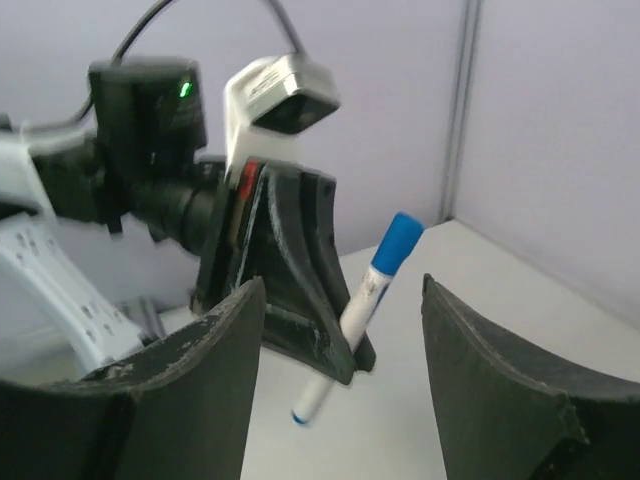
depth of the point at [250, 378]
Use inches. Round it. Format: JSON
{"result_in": 5}

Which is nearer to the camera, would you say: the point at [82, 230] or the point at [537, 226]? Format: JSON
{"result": "point at [82, 230]"}

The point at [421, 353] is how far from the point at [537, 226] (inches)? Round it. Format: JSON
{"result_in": 16}

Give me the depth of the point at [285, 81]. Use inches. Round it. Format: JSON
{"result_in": 9}

